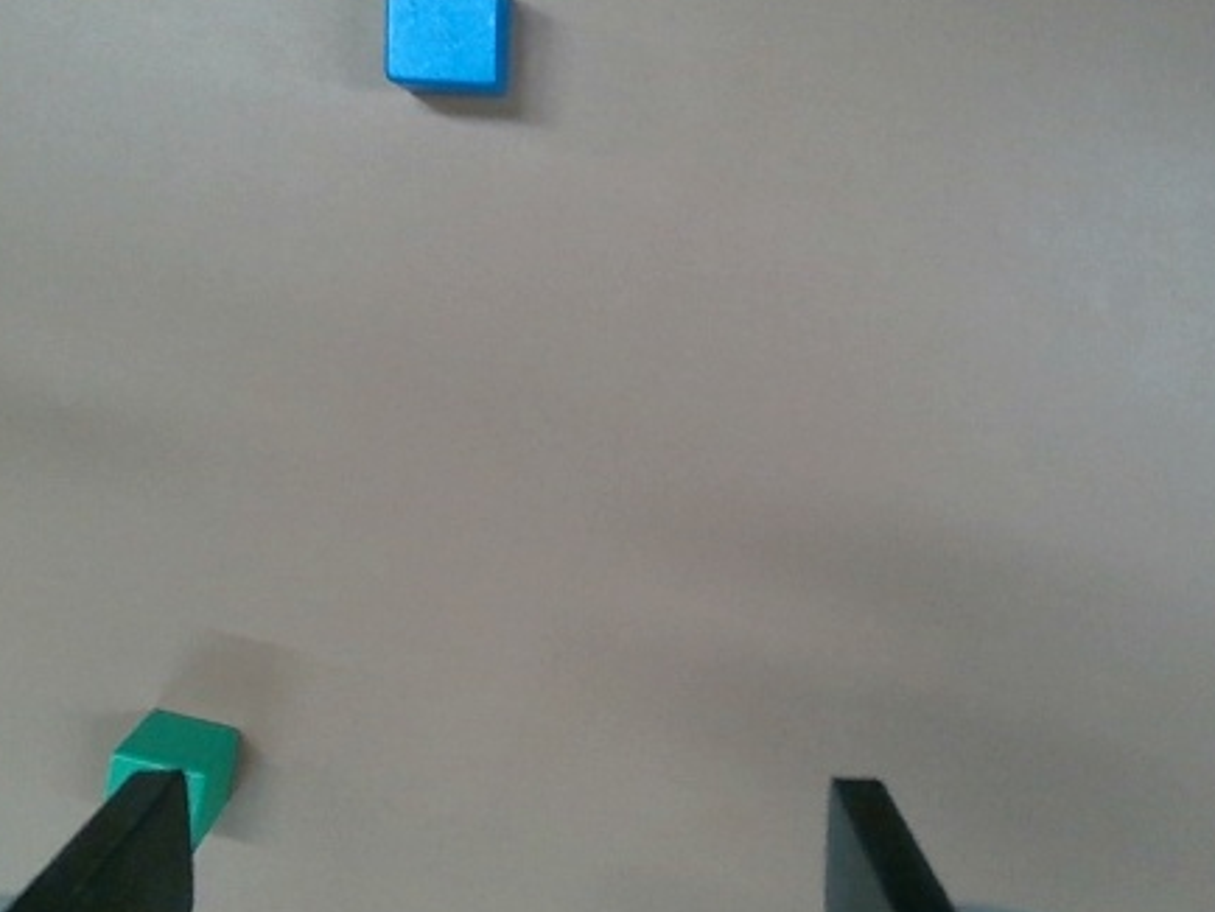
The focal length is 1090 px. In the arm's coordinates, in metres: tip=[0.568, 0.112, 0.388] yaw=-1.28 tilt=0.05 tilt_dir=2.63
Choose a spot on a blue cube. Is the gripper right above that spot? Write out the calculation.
Blue cube: pixel (446, 12)
Where the gripper would land: (589, 413)
Gap right in the image ~ -0.057 m
Gap up in the image ~ 0.185 m
Image right, in the arm's axes = (cos(yaw), sin(yaw)) = (cos(-1.28), sin(-1.28)) = (0.287, -0.958)
Image up, in the arm's axes = (-sin(yaw), cos(yaw)) = (0.958, 0.287)
Move = gap right * image right + gap up * image up = -0.057 * (0.287, -0.958) + 0.185 * (0.958, 0.287) = (0.161, 0.108) m
Goal = tip + move = (0.568, 0.112) + (0.161, 0.108) = (0.729, 0.220) m
Distance to move = sqrt(0.161**2 + 0.108**2) = 0.194 m
Lined up (within 0.02 m)? 0.194 >= 0.02, so no
